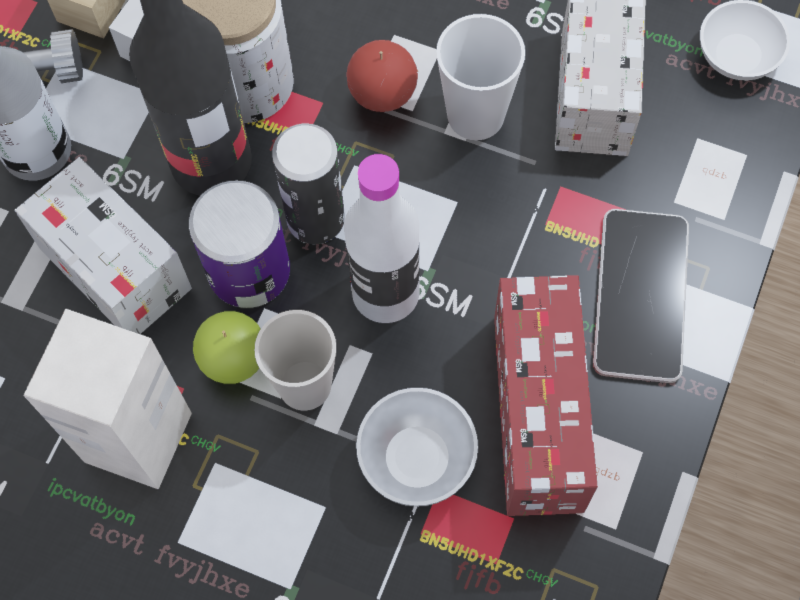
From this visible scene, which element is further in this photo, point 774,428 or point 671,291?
point 774,428

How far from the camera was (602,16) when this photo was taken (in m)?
1.199

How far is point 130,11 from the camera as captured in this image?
48.99 inches

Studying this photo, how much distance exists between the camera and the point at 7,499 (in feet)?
3.697

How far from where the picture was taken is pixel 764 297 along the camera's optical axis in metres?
2.057

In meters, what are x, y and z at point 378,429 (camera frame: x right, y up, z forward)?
(-0.018, -0.109, 1.128)

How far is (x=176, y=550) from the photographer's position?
1.109 metres

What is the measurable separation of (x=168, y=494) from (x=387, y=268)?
27.0 centimetres

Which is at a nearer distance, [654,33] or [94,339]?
[94,339]

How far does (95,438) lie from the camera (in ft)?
3.334

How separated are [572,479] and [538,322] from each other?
0.131 meters

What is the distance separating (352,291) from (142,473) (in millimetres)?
238

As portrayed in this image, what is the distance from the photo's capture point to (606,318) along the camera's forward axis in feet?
3.839

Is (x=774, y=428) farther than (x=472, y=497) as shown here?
Yes

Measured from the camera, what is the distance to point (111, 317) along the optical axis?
3.786ft

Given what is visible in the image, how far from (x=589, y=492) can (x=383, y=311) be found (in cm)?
24.0

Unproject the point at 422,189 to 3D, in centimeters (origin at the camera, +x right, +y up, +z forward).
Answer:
(2.1, 10.1, 122.8)
